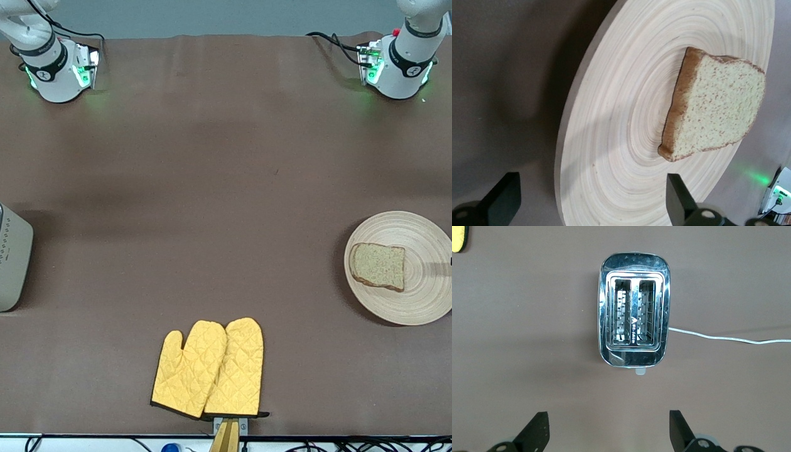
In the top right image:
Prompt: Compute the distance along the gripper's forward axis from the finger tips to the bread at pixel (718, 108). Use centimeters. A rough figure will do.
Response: 12 centimeters.

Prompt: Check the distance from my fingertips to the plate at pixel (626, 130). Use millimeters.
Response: Approximately 70 millimeters.

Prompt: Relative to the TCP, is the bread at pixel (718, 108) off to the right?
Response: Yes.

